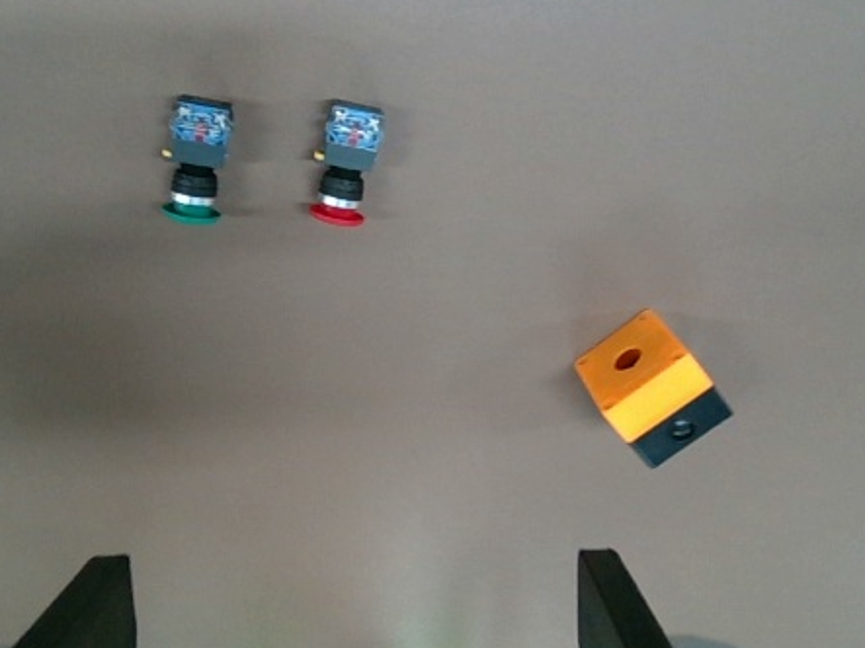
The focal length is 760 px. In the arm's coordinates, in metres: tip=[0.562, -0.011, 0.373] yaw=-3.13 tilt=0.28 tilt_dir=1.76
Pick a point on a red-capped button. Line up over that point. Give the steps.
Red-capped button: pixel (346, 161)
Where the gripper would land: (356, 173)
Gap right in the image ≈ -0.006 m
Gap up in the image ≈ 0.009 m
Image right, in the arm's axes = (cos(yaw), sin(yaw)) = (cos(-3.13), sin(-3.13)) = (-1.000, -0.012)
Image up, in the arm's axes = (-sin(yaw), cos(yaw)) = (0.012, -1.000)
Move = gap right × image right + gap up × image up = -0.006 × (-1.000, -0.012) + 0.009 × (0.012, -1.000) = (0.006, -0.009) m
New position = tip + move = (0.562, -0.011) + (0.006, -0.009) = (0.568, -0.020) m
Distance to move = √(0.006² + (-0.009)²) = 0.011 m
Lined up to begin with (within 0.02 m)? 0.011 < 0.02, so yes
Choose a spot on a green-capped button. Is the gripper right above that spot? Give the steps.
Green-capped button: pixel (196, 155)
Where the gripper would land: (356, 173)
Gap right in the image ≈ -0.100 m
Gap up in the image ≈ 0.016 m
Image right, in the arm's axes = (cos(yaw), sin(yaw)) = (cos(-3.13), sin(-3.13)) = (-1.000, -0.012)
Image up, in the arm's axes = (-sin(yaw), cos(yaw)) = (0.012, -1.000)
Move = gap right × image right + gap up × image up = -0.100 × (-1.000, -0.012) + 0.016 × (0.012, -1.000) = (0.100, -0.015) m
New position = tip + move = (0.562, -0.011) + (0.100, -0.015) = (0.662, -0.026) m
Distance to move = √(0.100² + (-0.015)²) = 0.101 m
Lined up (within 0.02 m)? 0.101 ≥ 0.02, so no
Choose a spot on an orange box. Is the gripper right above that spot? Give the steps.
Orange box: pixel (649, 385)
Where the gripper would land: (356, 173)
Gap right in the image ≈ 0.194 m
Gap up in the image ≈ -0.138 m
Image right, in the arm's axes = (cos(yaw), sin(yaw)) = (cos(-3.13), sin(-3.13)) = (-1.000, -0.012)
Image up, in the arm's axes = (-sin(yaw), cos(yaw)) = (0.012, -1.000)
Move = gap right × image right + gap up × image up = 0.194 × (-1.000, -0.012) + (-0.138) × (0.012, -1.000) = (-0.196, 0.136) m
New position = tip + move = (0.562, -0.011) + (-0.196, 0.136) = (0.366, 0.125) m
Distance to move = √((-0.196)² + 0.136²) = 0.239 m
Lined up (within 0.02 m)? 0.239 ≥ 0.02, so no
